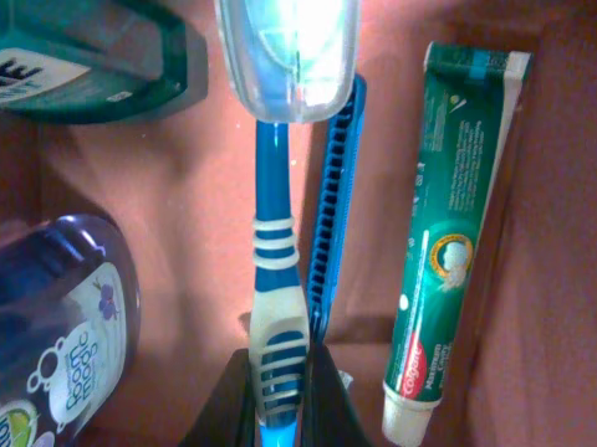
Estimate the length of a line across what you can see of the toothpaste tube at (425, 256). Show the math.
Physical size ≈ 14.1 cm
Edges: (383, 417), (480, 50)
Apparent size = √((480 − 383)² + (417 − 50)²) = 380 px
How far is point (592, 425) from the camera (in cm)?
9.2
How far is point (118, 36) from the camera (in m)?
0.095
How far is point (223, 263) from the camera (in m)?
0.172
